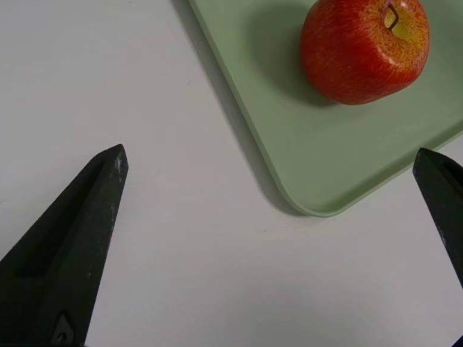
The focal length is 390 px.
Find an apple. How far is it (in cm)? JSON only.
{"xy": [364, 44], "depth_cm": 21.8}
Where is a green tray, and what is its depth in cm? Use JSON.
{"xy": [337, 147], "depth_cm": 27.9}
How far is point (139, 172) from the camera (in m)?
0.225
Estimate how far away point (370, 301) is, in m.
0.273
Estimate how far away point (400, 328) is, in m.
0.279
